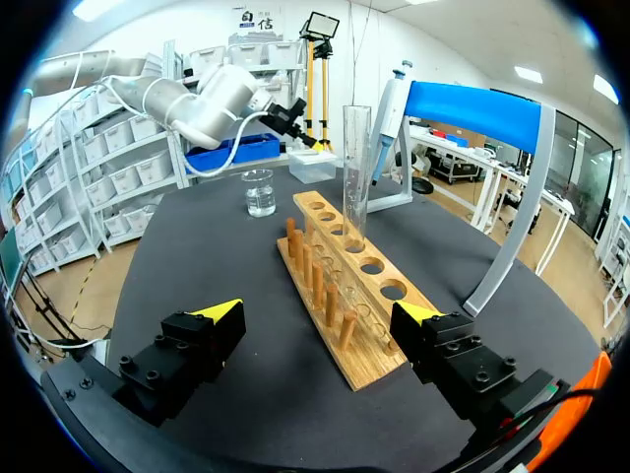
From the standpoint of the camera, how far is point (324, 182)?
55.6 cm

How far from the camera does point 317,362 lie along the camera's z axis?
6.92 inches

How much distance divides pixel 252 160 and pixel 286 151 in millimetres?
350

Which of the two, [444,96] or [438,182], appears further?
[438,182]

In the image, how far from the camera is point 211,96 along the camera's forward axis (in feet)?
0.900

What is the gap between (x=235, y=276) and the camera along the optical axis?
27.4cm

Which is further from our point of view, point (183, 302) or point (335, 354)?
point (183, 302)

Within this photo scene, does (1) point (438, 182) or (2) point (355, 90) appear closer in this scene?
(2) point (355, 90)

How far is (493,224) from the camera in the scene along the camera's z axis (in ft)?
5.173

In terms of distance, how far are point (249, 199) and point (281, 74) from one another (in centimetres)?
141.6

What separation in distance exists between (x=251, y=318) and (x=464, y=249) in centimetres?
35.8

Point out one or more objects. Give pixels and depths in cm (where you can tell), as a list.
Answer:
- water beaker (260, 193)
- wooden rack (340, 286)
- clear test tube (354, 178)
- pipette (386, 108): 27.8 cm

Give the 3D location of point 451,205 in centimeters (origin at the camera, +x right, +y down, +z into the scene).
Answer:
(161.9, -29.8, 216.6)

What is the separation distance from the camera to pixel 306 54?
1299 millimetres

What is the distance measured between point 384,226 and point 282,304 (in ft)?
0.781

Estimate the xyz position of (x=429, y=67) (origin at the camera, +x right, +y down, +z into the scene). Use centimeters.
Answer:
(185.3, -271.7, 230.4)

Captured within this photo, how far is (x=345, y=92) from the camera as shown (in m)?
2.132

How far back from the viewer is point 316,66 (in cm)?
180.7
